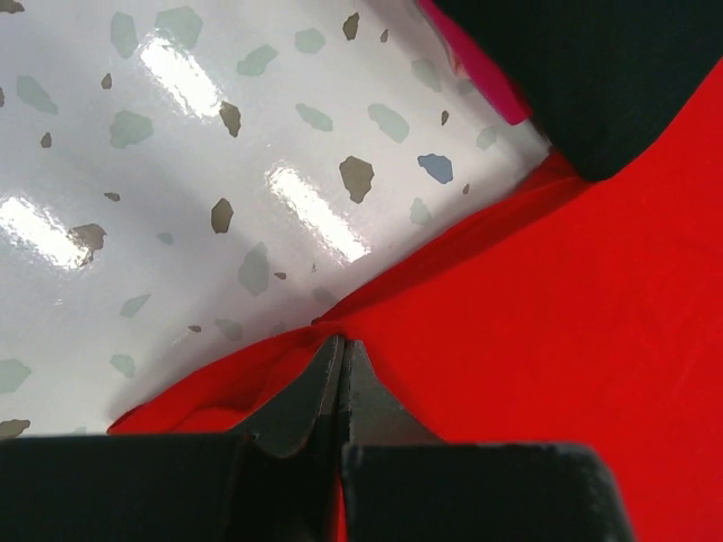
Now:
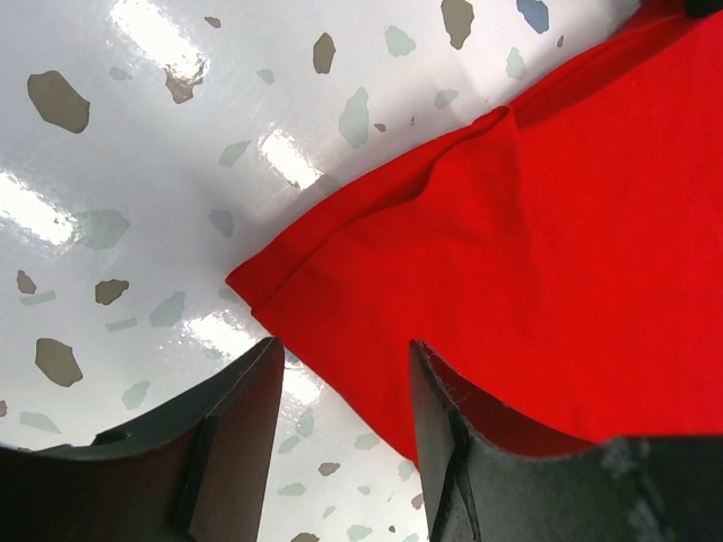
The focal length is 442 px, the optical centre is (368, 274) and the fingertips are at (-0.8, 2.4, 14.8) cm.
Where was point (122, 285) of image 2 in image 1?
[23, 424]
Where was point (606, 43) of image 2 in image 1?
[504, 200]
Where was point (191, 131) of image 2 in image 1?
[92, 288]
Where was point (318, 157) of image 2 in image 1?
[217, 305]
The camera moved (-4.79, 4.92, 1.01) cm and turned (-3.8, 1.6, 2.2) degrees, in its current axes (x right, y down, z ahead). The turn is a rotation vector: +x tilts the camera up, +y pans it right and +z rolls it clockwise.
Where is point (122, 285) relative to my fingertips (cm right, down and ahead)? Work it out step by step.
Same point in image 1: (23, 424)
Lens distortion: small
With the camera's turn undone = (23, 424) rotated by (3.8, -1.6, -2.2) degrees = (16, 408)
Shift in y = 408 − 285 = 123 px
Pixels from centre = 408 − 274 = 134 px
Depth = (focal length × move down − pixels from centre × move ahead) ÷ shift = (442 × 4.92 − 134 × 1.01) ÷ 123 = (2174.64 − 135.34) ÷ 123 = 2039.3 ÷ 123 = 16.6 cm
Right of the camera ≈ -9.4 cm
Down from the camera ≈ 0.4 cm
Offset = (right, down, depth) − fingertips = (-9.4, 0.4, 16.6) − (-0.8, 2.4, 14.8) = (-8.6, -2.0, 1.8) cm
If I closed now, would that point be between the fingertips? no
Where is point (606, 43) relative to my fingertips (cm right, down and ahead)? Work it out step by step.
Same point in image 1: (504, 200)
Lens distortion: small
With the camera's turn undone = (504, 200) rotated by (3.8, -1.6, -2.2) degrees = (489, 165)
Shift in y = 165 − 43 = 122 px
Pixels from centre = 165 − 274 = -109 px
Depth = (focal length × move down − pixels from centre × move ahead) ÷ shift = (442 × 4.92 − (-109) × 1.01) ÷ 122 = (2174.64 − (-110.09)) ÷ 122 = 2284.73 ÷ 122 = 18.7 cm
Right of the camera ≈ 10.2 cm
Down from the camera ≈ -9.9 cm
Offset = (right, down, depth) − fingertips = (10.2, -9.9, 18.7) − (-0.8, 2.4, 14.8) = (11.0, -12.3, 3.9) cm
If I closed now, would that point be between the fingertips? no
